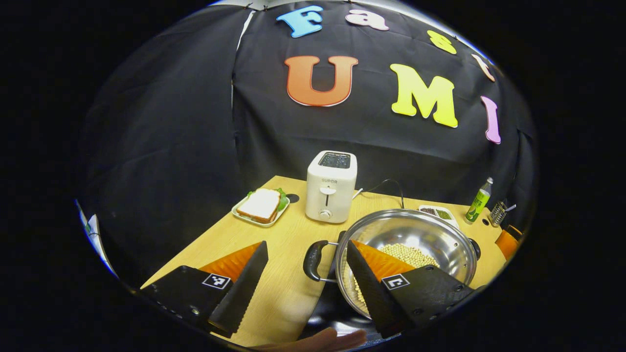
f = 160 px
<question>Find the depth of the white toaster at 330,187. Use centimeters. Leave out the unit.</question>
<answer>34.8</answer>
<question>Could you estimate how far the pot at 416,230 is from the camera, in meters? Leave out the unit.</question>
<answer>0.287</answer>
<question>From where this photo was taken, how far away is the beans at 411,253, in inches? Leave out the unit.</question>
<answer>10.1</answer>
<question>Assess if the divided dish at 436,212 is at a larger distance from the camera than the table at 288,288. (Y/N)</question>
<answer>Y</answer>
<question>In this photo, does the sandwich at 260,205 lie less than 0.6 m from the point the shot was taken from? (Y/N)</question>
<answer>Y</answer>
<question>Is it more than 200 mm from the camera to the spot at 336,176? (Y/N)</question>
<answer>Y</answer>
